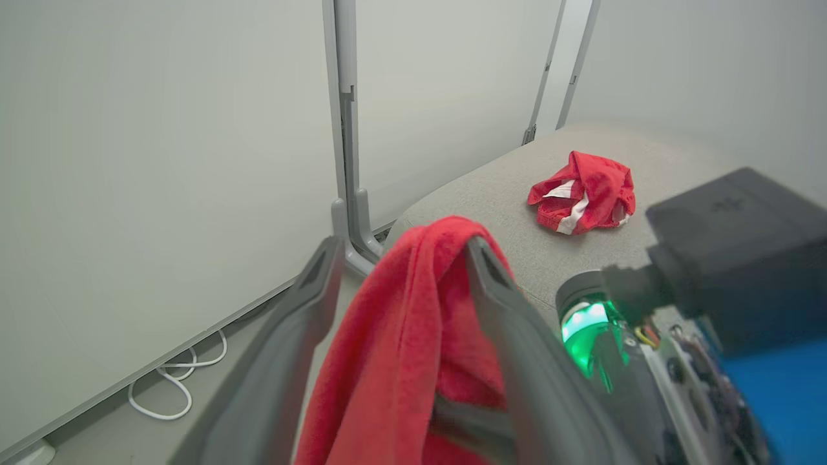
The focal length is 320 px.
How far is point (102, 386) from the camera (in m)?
0.520
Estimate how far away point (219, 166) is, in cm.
54.1
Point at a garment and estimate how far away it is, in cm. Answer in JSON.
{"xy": [584, 197], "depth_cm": 46.0}
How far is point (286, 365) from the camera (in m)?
0.065
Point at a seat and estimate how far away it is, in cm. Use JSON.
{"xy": [673, 163], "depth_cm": 75.3}
